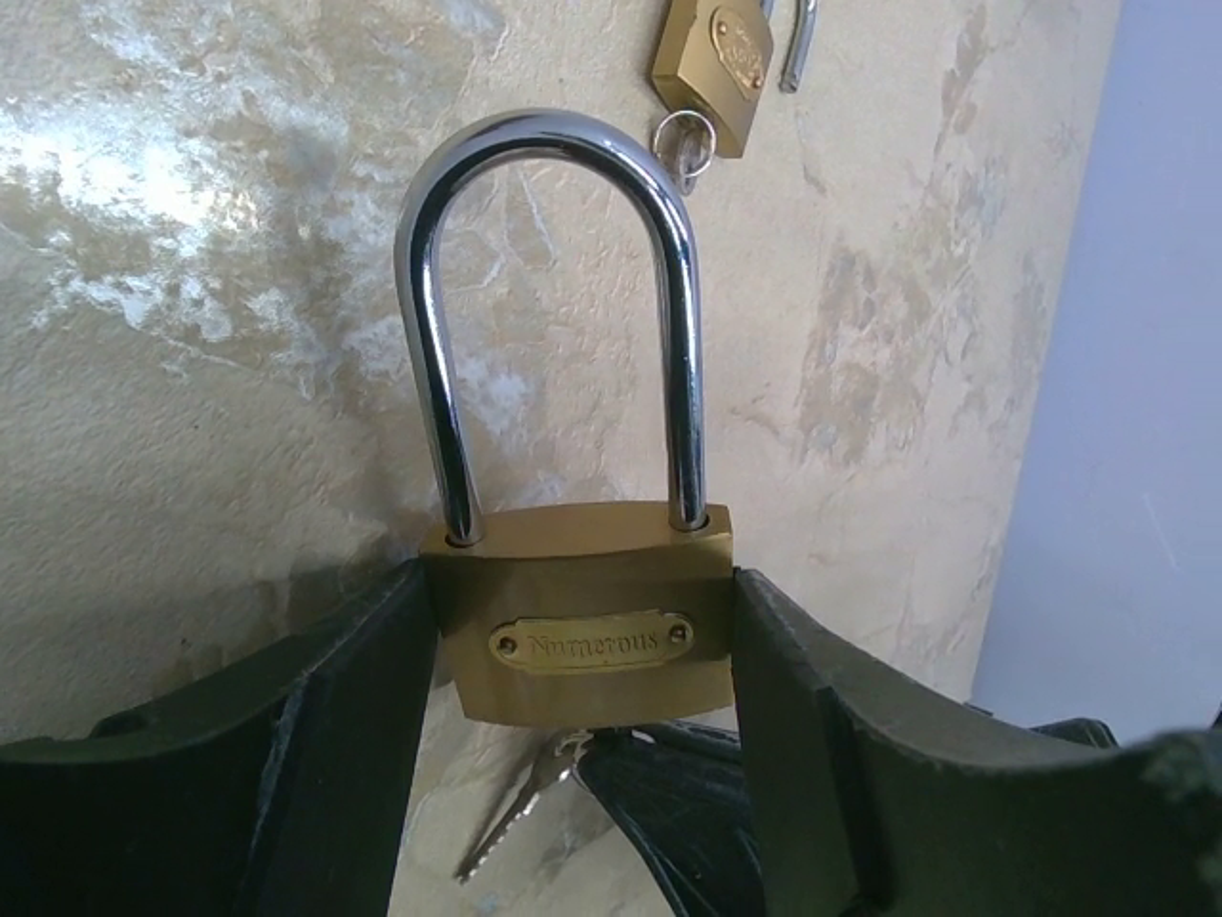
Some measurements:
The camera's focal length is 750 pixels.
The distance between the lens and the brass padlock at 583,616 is 134 millimeters.
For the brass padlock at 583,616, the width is 44 millimeters.
